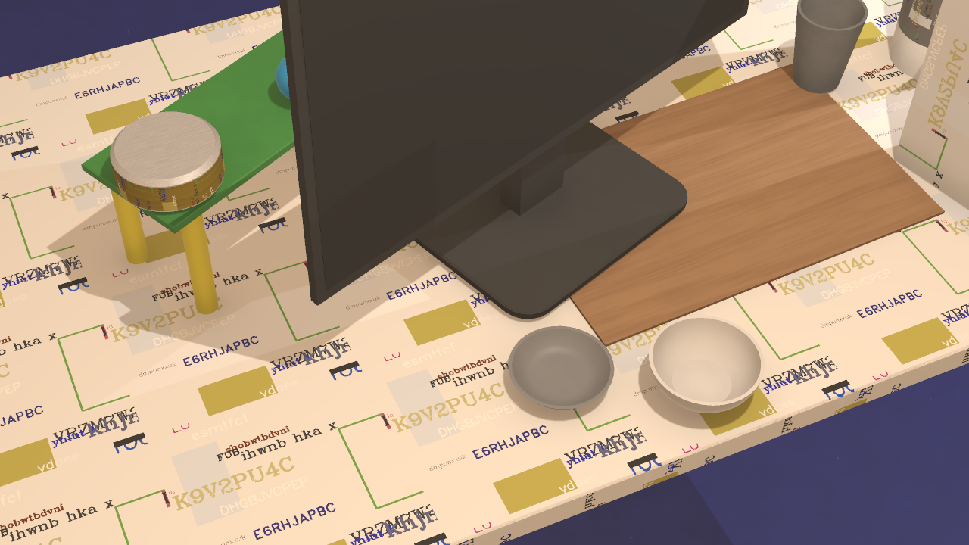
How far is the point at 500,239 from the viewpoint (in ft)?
4.198

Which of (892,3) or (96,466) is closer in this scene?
(96,466)

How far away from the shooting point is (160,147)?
1.140m

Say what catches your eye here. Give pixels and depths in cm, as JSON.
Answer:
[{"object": "cup", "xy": [825, 42], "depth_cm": 137.6}, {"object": "bowl", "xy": [705, 363], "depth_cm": 120.3}]

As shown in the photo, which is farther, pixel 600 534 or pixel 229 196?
pixel 600 534

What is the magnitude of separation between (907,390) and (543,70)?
3.619 feet

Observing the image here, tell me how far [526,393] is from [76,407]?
14.00 inches

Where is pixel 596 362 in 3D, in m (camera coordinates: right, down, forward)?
(0.091, 0.073, 1.196)

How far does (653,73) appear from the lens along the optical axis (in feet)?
4.301

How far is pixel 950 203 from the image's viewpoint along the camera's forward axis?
1338 millimetres

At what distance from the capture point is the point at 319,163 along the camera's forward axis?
1029 mm

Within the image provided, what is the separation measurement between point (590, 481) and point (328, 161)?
318mm

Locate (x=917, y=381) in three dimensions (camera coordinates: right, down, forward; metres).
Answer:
(0.359, 0.090, 1.228)

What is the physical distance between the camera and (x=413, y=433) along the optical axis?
45.50 inches

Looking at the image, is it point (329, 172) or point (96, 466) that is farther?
point (96, 466)

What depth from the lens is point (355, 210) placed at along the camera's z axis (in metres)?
1.093

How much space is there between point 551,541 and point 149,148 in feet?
3.098

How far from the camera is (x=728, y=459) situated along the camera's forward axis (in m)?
1.991
